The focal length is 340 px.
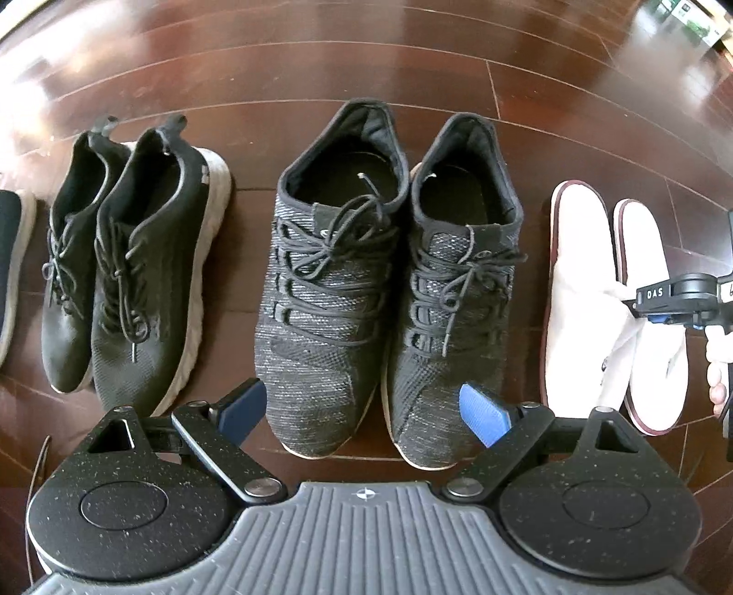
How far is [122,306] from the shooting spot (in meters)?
0.229

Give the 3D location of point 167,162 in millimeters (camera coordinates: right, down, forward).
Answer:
(-174, -120, 251)

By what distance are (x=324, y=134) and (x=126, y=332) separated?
22.3 cm

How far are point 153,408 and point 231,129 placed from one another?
0.982ft

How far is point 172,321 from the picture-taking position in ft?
0.825

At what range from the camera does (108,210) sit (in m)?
0.225

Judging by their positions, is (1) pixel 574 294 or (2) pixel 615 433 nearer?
(2) pixel 615 433

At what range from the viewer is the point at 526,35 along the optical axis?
1.295ft

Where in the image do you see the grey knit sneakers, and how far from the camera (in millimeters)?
(385, 293), 229 millimeters

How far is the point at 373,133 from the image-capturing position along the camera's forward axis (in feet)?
0.792

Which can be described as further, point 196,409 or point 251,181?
point 251,181

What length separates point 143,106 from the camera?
34.4cm

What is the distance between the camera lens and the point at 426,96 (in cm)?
35.0

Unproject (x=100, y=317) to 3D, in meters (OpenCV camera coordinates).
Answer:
(-0.233, 0.016, 0.238)

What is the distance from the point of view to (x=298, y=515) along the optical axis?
2.06 inches

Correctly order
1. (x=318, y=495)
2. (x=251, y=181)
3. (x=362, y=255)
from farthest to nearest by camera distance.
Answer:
(x=251, y=181)
(x=362, y=255)
(x=318, y=495)

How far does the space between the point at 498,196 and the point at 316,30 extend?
0.360 meters

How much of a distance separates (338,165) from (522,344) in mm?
226
